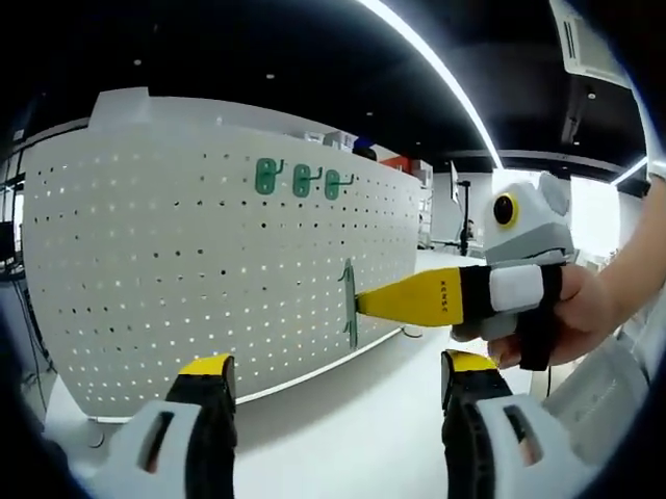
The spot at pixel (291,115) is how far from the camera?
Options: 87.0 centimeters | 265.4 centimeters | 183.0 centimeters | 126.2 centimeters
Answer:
265.4 centimeters
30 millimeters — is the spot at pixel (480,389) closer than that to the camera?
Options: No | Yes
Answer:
No
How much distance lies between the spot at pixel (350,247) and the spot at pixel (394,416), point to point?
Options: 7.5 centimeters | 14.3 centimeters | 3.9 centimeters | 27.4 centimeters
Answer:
27.4 centimeters
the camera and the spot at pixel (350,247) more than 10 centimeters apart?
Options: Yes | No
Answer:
Yes
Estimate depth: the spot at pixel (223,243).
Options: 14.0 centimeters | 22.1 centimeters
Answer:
22.1 centimeters
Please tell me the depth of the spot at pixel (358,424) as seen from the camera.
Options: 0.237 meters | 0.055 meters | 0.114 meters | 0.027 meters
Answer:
0.237 meters
